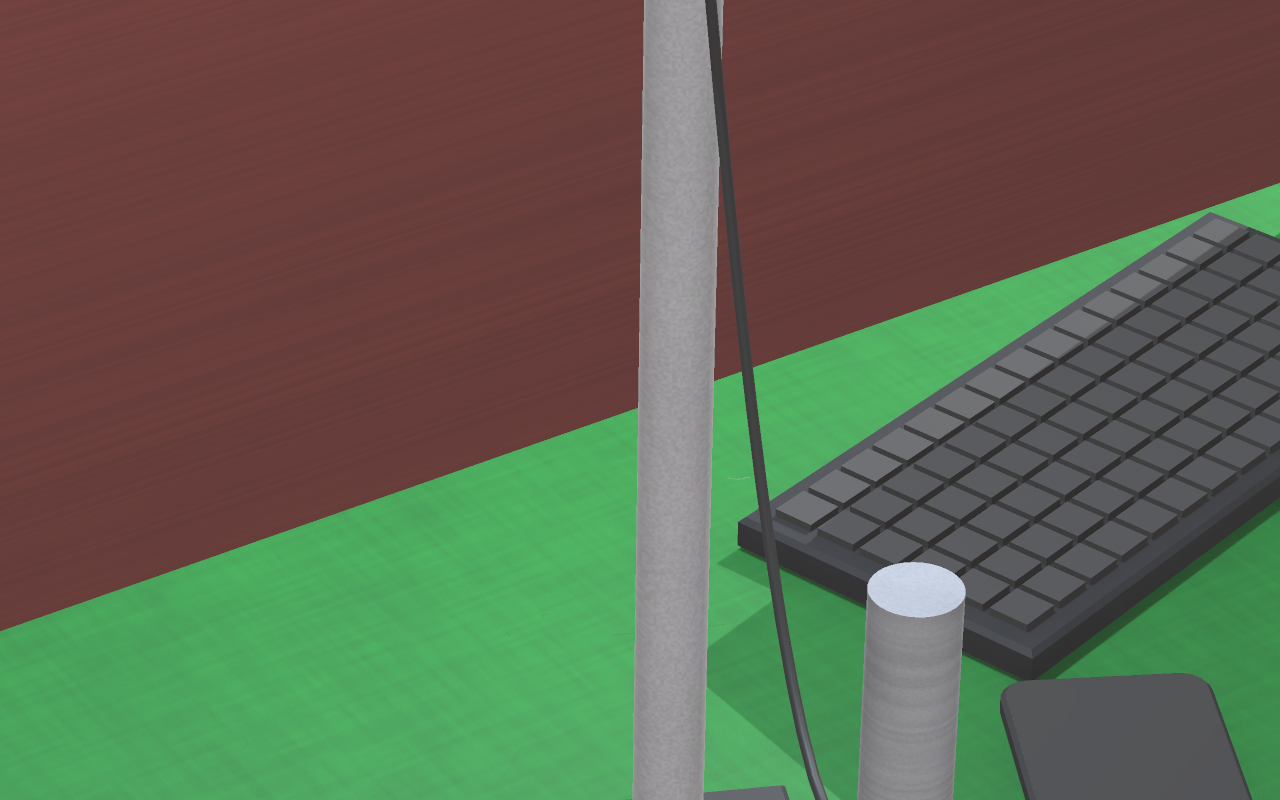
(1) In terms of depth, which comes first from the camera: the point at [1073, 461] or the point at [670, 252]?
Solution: The point at [670, 252].
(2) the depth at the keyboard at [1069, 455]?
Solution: 1.64 meters.
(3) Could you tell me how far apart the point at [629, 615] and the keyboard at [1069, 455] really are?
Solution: 0.18 meters.
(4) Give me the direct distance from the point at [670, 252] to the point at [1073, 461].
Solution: 0.39 meters.
